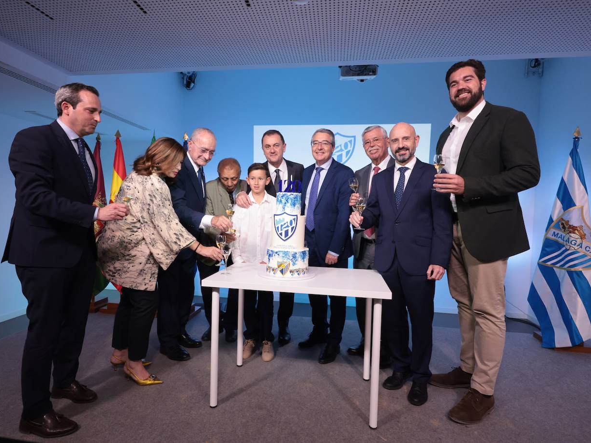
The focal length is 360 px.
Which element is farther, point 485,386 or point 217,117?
point 217,117

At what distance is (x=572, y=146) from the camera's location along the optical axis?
4016 millimetres

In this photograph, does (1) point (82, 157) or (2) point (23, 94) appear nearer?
(1) point (82, 157)

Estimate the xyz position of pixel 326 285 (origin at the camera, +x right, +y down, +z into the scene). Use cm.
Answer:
(18, 36, 204)

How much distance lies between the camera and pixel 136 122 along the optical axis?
455 centimetres

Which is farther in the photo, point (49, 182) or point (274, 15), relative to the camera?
point (274, 15)

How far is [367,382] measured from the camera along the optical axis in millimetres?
2674

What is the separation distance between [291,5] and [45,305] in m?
2.31

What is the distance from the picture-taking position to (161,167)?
2446 mm

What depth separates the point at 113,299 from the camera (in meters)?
5.12

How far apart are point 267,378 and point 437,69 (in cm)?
449

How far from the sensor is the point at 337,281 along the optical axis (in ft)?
7.14

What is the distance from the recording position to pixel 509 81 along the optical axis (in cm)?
485

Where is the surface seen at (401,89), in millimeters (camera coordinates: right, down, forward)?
(1476, -1847, 5071)

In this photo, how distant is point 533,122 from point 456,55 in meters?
2.47

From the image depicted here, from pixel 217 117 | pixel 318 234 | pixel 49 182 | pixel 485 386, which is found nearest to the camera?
pixel 49 182

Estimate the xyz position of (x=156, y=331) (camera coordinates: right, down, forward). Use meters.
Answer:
(-1.46, 1.15, 3.77)

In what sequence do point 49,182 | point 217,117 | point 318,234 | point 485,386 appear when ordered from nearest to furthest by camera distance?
point 49,182 → point 485,386 → point 318,234 → point 217,117

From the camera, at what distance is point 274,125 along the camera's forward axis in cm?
532

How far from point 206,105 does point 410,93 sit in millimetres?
3017

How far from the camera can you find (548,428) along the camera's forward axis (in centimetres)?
218

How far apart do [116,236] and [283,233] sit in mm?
1113

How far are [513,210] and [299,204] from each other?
4.17ft
